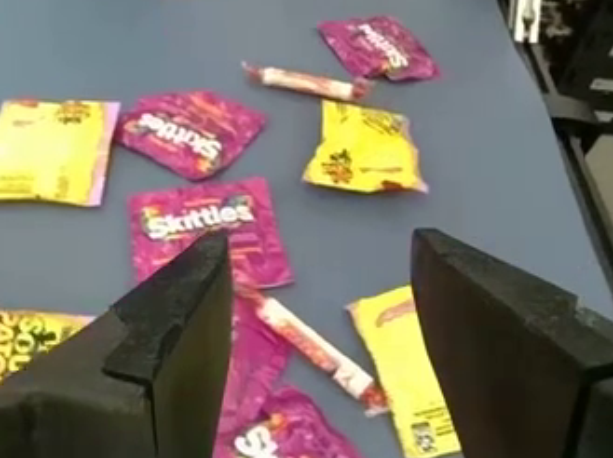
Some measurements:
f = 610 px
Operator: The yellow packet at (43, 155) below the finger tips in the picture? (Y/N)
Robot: N
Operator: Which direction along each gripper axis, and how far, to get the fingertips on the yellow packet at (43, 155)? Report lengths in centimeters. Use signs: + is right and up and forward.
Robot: [-14.0, -6.4, 24.0]
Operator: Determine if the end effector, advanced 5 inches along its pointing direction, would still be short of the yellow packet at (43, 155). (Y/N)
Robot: Y
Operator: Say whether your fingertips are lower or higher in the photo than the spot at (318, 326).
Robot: higher
